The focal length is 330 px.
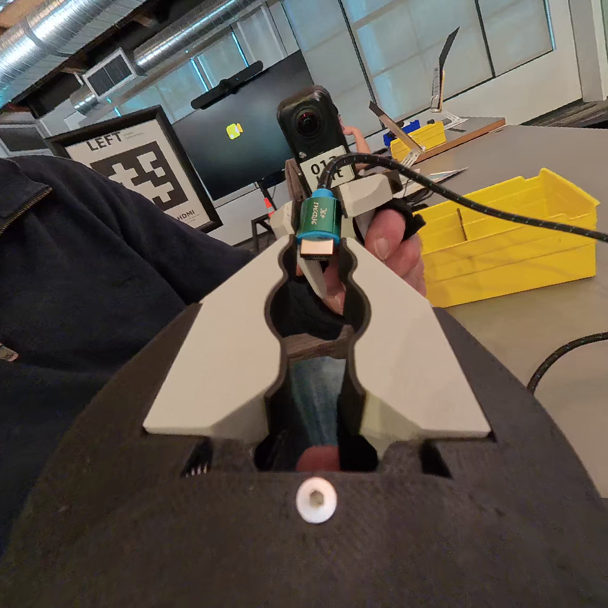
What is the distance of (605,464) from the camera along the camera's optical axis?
253 millimetres

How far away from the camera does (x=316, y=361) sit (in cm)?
54.7

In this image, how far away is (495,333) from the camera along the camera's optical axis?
0.411 meters

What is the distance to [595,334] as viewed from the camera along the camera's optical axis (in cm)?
32.4

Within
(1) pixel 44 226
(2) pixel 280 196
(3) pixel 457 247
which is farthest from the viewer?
(2) pixel 280 196

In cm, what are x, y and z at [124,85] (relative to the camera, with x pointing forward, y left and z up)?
(411.5, 232.0, 284.5)

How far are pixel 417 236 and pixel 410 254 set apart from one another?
22 millimetres

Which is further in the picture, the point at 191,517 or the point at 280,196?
the point at 280,196

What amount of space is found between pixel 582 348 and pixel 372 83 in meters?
5.163

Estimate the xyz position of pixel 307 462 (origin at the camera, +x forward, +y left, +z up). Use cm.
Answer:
(32.0, -0.4, -14.3)

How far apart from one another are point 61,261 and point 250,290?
1.056 feet

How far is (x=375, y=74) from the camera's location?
4.302 metres

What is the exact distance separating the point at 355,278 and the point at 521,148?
132.9 cm

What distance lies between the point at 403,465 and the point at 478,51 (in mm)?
5616

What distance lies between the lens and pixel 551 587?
0.146 ft

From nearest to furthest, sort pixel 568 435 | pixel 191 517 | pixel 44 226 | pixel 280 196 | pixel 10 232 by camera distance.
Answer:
pixel 191 517 → pixel 568 435 → pixel 10 232 → pixel 44 226 → pixel 280 196

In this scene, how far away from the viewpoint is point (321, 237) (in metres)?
0.142

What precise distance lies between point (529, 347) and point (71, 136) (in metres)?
0.897

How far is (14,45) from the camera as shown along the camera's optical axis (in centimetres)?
288.9

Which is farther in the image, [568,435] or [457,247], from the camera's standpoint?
[457,247]

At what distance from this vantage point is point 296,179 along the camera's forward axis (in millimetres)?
2217

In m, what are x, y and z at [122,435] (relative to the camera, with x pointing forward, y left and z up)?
(0.066, 0.034, -0.024)
